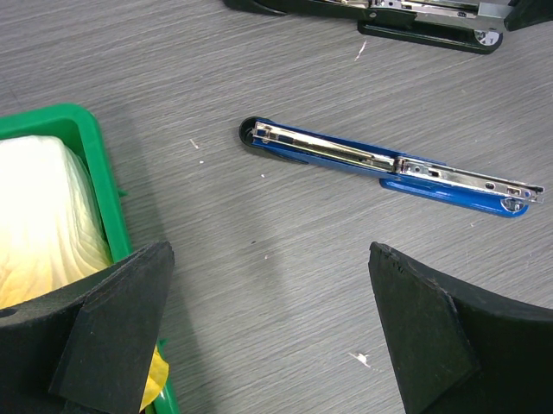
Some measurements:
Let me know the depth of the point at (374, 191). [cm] 32 cm.
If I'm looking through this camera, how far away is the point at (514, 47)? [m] 0.36 m.
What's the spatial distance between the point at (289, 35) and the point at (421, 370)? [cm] 31 cm.
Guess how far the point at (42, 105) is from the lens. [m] 0.29 m.
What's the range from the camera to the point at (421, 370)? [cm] 10 cm.
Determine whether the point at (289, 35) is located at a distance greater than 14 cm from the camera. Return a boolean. True
